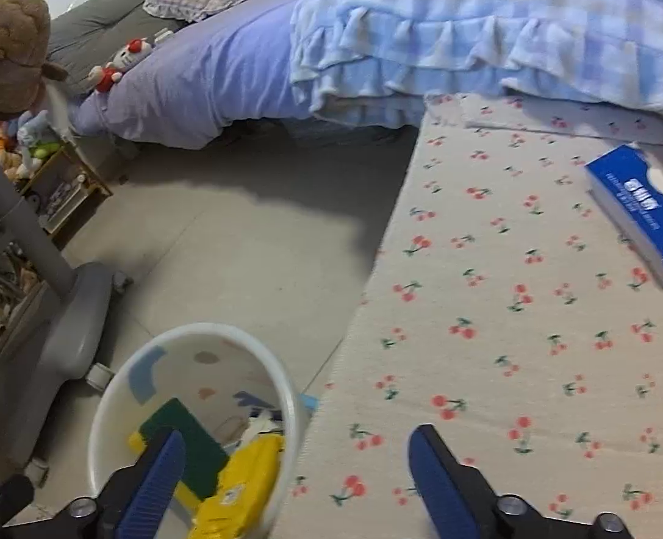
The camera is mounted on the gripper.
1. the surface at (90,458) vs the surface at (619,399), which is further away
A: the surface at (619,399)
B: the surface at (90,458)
B
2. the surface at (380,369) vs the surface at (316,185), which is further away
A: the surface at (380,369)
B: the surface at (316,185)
B
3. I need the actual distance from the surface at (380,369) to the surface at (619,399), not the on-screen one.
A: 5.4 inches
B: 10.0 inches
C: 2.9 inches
A
